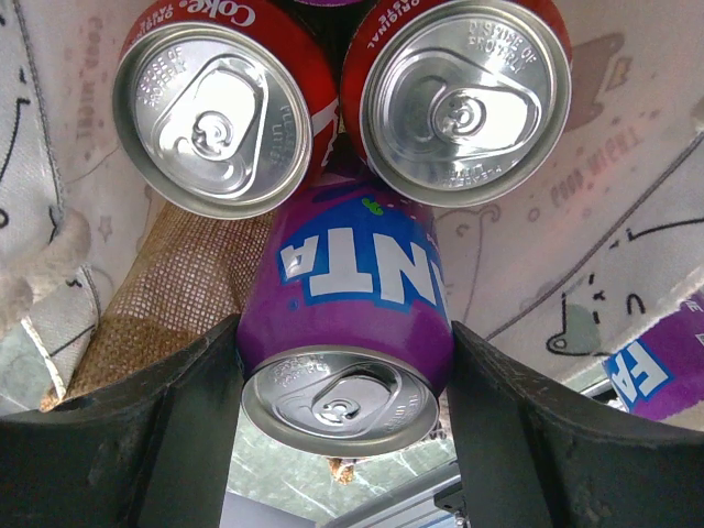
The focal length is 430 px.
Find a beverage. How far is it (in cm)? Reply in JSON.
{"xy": [226, 99], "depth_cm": 11.1}
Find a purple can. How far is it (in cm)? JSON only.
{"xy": [345, 334], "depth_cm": 10.3}
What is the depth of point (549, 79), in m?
0.105
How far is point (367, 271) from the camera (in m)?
0.115
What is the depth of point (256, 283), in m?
0.128
